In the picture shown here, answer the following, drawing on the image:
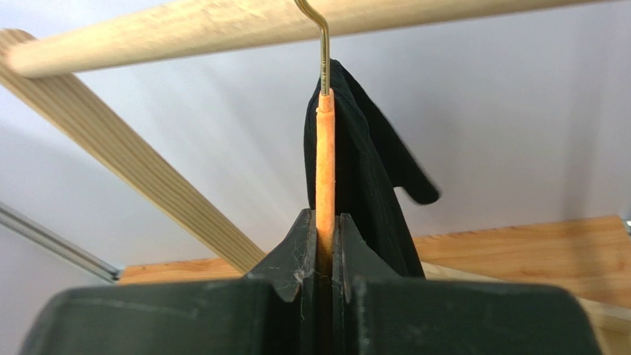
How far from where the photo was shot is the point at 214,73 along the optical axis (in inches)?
18.70

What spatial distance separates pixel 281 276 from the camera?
0.273ft

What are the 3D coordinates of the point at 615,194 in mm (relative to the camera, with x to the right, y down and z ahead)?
(456, 26, 534)

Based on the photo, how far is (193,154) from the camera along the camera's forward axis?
60.3cm

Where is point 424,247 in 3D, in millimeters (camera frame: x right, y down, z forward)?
(203, 130, 676)

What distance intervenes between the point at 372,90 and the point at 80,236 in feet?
2.678

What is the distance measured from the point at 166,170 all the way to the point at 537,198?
0.548 metres

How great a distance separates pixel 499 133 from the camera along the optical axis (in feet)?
1.581

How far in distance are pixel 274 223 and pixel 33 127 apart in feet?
1.421

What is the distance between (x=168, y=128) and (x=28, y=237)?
569 mm

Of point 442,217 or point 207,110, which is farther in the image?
point 442,217

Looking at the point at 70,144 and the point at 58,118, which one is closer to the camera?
the point at 58,118

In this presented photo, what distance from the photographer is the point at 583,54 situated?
0.385 metres

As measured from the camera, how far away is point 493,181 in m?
0.553

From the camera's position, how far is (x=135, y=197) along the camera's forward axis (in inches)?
28.72

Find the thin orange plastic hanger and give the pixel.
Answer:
(325, 161)

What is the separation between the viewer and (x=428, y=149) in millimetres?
522

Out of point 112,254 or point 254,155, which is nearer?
point 254,155
